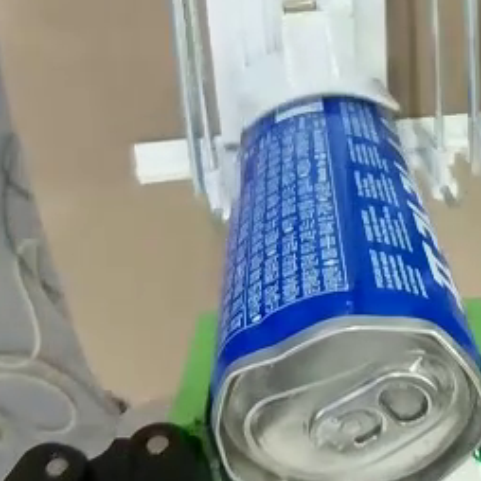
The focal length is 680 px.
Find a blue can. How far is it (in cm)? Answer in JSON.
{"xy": [347, 387], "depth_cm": 11.2}
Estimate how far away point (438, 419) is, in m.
0.11
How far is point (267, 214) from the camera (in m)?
0.15
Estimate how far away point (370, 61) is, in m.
0.26
